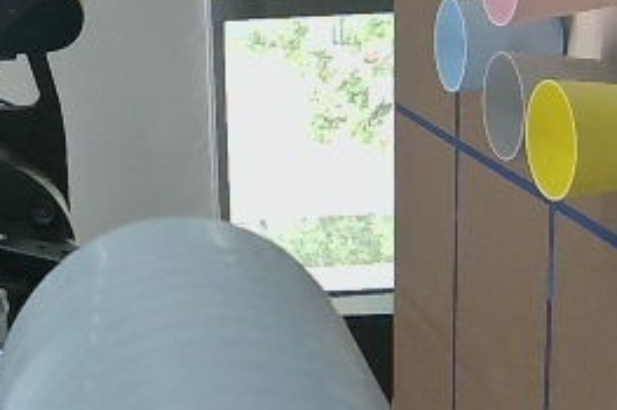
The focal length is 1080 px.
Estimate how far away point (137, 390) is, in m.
0.135
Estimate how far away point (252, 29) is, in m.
2.631
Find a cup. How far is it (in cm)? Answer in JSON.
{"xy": [597, 134], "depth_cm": 64.8}
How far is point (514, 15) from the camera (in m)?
0.739
